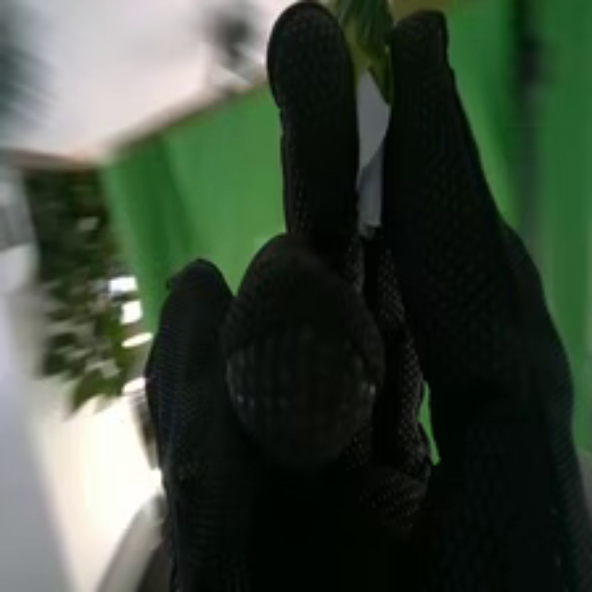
Q1. Compute the norm of the vector from point [70, 371] to point [107, 432]. Use m. Roughly is fine.
A1. 0.5

Q2. How far into the scene is point [223, 236], counting from the camera, in m? Roughly is fine.
A2. 1.3

Q3. For this image, determine the depth of point [107, 432]. Use m. Roughly is fine.
A3. 2.8

